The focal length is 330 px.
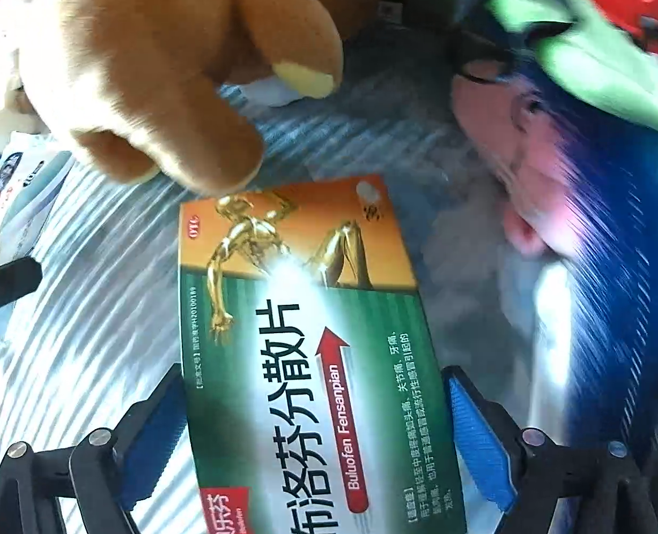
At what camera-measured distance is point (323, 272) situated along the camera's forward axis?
0.107 m

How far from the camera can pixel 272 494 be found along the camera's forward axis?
0.077 metres

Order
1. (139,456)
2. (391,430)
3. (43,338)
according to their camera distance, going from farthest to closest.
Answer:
(43,338) > (391,430) > (139,456)

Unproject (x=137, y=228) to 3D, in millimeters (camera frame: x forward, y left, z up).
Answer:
(125, 81, 17)

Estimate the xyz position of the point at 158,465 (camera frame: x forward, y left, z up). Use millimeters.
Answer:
(70, 46, -54)

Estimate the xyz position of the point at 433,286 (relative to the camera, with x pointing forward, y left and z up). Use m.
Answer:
(0.121, -0.039, -0.007)

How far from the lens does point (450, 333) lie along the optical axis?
116 millimetres

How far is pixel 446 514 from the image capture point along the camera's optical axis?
0.076m

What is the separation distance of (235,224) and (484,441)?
0.104 meters

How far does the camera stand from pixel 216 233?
111mm

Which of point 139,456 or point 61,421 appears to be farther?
point 61,421

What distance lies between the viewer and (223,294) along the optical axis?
0.102 m

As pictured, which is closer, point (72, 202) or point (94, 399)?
point (94, 399)

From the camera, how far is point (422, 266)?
12.3 centimetres

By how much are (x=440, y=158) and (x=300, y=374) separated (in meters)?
0.109

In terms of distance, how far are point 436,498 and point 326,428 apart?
42mm

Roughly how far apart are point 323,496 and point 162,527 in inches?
3.00

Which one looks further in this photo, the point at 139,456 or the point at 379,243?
the point at 379,243

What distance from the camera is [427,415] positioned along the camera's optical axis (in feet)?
0.299

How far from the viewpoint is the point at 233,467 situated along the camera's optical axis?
79 millimetres

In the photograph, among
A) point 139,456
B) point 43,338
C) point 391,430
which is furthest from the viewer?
point 43,338

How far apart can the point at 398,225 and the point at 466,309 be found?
0.042 meters

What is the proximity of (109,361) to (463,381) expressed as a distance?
131 mm
